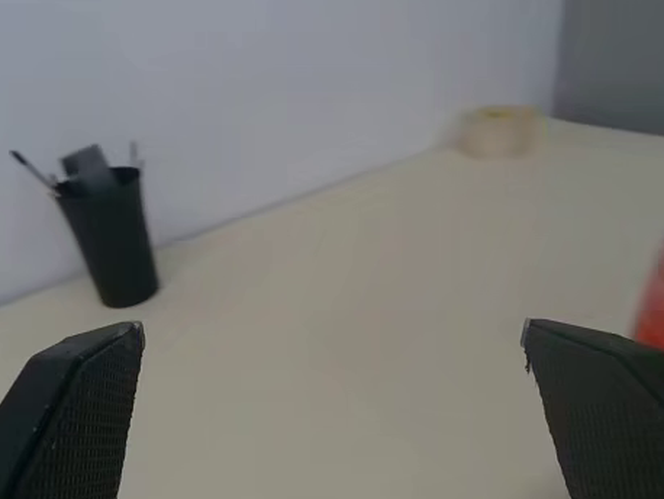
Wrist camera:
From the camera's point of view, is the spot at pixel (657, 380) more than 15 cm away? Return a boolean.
false
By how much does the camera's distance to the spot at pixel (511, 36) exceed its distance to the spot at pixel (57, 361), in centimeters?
Around 79.4 cm, I think.
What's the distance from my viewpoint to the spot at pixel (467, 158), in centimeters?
That's 81.2 cm.
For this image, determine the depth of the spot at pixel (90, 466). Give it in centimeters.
Its depth is about 7.3 cm.
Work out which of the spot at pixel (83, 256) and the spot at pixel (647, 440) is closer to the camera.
The spot at pixel (647, 440) is nearer.
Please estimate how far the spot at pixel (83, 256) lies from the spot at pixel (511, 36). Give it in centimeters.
It's about 67.9 cm.
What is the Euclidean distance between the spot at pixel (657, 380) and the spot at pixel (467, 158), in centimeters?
They're about 76.5 cm apart.
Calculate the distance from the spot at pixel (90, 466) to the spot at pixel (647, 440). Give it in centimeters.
The distance is about 7.1 cm.
